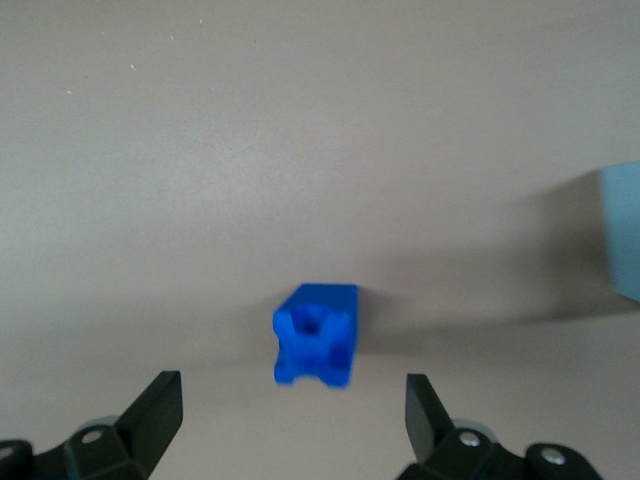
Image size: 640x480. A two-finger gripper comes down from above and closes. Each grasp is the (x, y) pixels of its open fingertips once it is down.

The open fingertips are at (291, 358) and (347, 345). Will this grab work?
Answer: No

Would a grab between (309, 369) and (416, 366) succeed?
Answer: No

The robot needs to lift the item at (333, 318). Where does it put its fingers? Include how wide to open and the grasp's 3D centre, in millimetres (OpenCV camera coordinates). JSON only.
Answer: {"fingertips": [[265, 334], [370, 333]], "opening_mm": 68, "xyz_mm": [-5, 60, 245]}

